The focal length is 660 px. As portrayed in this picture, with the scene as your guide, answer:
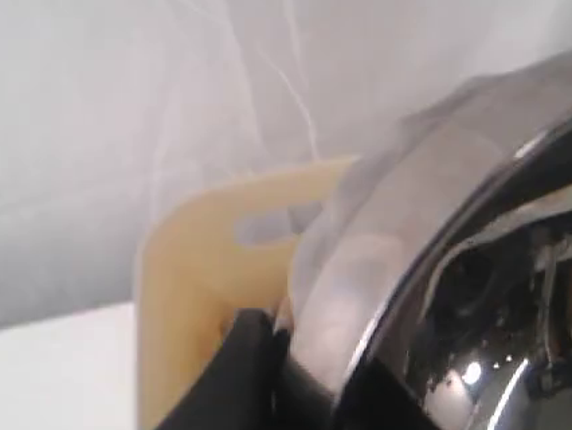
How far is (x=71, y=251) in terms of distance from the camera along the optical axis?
550mm

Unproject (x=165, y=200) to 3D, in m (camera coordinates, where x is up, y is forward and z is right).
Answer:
(0.011, 0.530, -0.096)

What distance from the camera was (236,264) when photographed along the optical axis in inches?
16.85

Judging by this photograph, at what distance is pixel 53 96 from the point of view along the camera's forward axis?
44.8 centimetres

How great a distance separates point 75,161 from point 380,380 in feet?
1.433

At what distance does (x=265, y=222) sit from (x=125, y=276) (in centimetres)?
20.4

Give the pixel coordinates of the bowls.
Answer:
(395, 238)

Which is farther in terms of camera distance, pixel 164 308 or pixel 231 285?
pixel 231 285

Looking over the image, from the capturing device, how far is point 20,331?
52.4cm

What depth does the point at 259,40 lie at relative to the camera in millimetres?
444

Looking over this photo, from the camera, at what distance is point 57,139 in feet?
1.549

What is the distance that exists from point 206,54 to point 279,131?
0.288 feet

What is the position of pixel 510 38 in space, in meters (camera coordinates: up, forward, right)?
(0.129, 0.480, 0.164)

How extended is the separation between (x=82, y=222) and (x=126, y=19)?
18.3 centimetres

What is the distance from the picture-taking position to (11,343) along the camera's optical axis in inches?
20.31

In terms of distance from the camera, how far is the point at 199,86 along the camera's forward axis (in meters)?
0.461

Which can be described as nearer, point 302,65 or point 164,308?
point 164,308

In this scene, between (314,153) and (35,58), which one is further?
(314,153)
